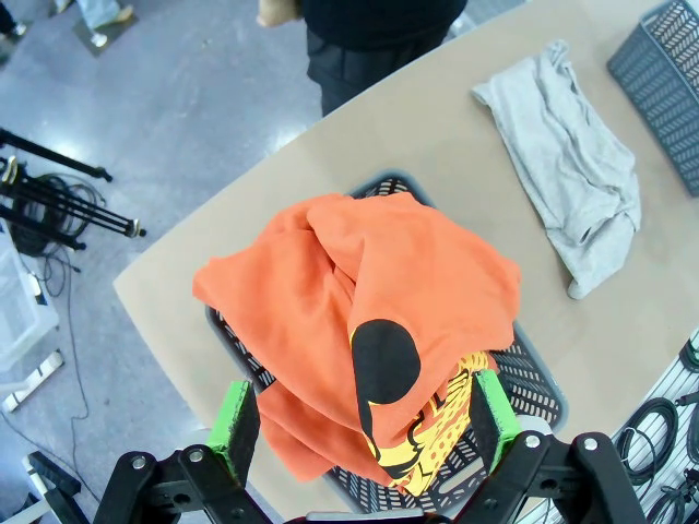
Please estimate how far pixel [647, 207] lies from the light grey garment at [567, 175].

approx 172 mm

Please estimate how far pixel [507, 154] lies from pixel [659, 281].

approx 309 mm

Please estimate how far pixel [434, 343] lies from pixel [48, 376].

approx 1724 mm

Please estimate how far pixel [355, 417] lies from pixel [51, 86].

approx 2120 mm

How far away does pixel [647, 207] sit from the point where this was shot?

Roughly 476 mm.

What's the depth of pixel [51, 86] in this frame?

Roughly 1415 mm from the viewpoint.

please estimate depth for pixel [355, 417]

It's about 264 mm away.

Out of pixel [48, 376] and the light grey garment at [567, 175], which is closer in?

Going with the light grey garment at [567, 175].

